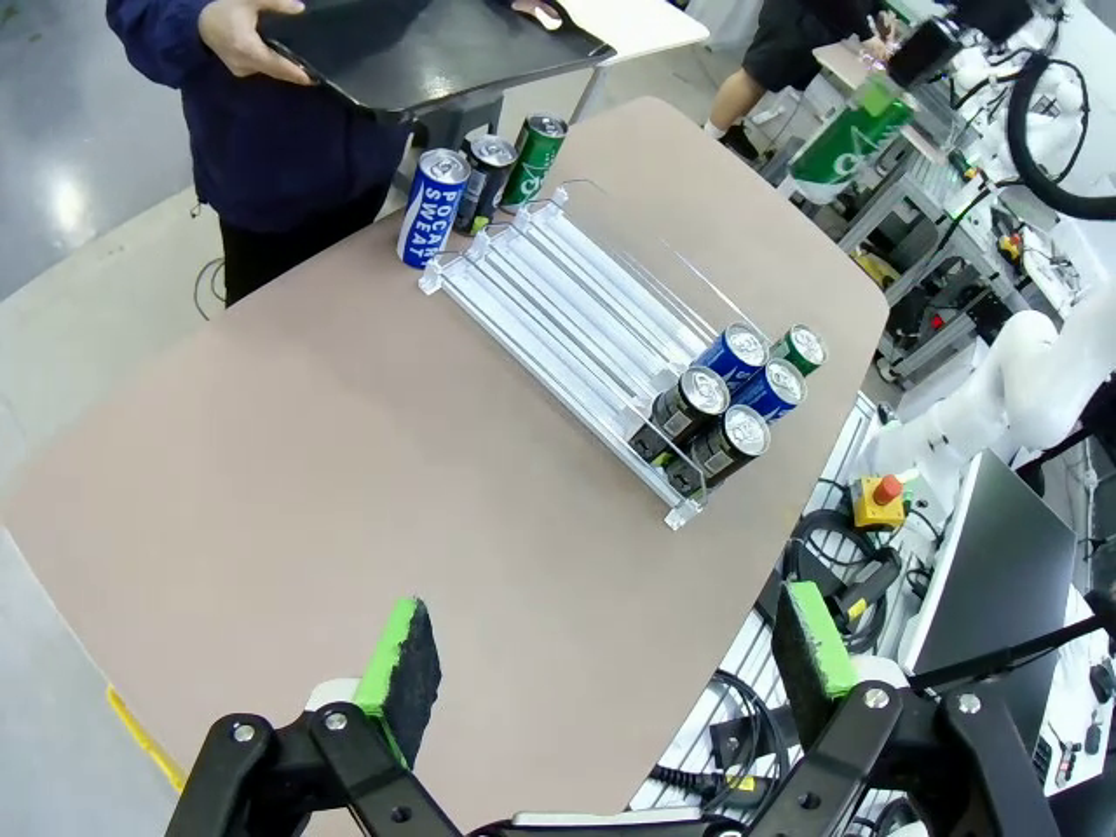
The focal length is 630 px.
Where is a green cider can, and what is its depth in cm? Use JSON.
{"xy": [544, 131], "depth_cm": 65.9}
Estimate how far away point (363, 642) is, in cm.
48.1
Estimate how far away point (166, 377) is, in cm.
51.2
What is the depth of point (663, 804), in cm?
62.9
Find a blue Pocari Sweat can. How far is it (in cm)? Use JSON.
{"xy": [738, 353], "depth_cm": 59.0}
